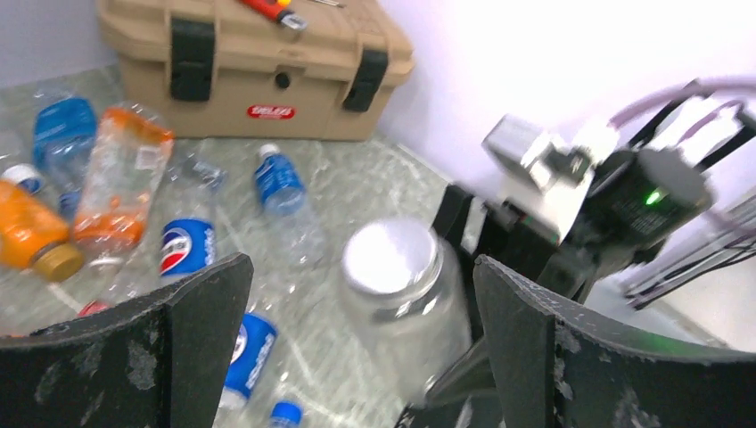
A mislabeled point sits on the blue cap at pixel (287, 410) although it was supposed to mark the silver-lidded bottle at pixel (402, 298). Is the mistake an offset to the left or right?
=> left
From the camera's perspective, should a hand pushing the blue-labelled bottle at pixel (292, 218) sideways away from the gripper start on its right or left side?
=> right
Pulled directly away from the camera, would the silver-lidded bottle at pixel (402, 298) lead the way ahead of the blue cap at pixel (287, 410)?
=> no
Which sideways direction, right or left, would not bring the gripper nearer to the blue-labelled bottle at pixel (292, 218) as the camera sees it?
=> right
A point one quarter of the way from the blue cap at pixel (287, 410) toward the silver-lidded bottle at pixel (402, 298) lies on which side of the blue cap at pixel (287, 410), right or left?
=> right
